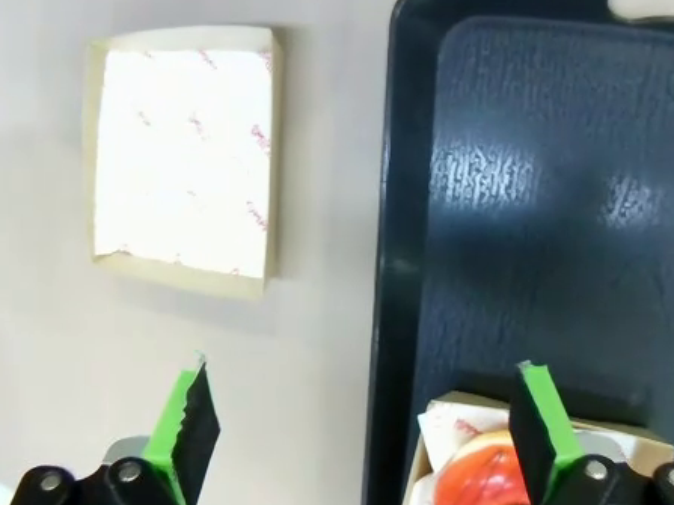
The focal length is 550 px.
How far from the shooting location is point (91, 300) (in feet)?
1.259

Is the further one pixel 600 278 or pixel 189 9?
pixel 189 9

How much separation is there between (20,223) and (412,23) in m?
0.346

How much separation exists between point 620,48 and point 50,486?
27.0 centimetres

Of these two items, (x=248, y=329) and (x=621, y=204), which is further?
(x=248, y=329)

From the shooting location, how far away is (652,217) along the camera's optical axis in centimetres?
23.5

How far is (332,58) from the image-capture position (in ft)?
0.912

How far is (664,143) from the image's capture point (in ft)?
0.737

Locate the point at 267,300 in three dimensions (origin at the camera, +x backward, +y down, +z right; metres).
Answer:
(-0.327, 0.029, -0.042)

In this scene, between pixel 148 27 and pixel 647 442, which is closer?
pixel 647 442

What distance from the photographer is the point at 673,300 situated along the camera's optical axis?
0.239 metres

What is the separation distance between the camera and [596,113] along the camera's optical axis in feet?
0.767

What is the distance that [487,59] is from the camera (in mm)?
246

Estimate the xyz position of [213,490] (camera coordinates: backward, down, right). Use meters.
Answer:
(-0.388, 0.184, -0.095)

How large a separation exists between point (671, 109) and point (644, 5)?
5.2 cm

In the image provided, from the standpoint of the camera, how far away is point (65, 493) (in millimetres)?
87

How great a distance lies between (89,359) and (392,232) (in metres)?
0.280

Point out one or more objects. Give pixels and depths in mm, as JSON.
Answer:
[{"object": "box", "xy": [184, 157], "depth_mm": 323}]
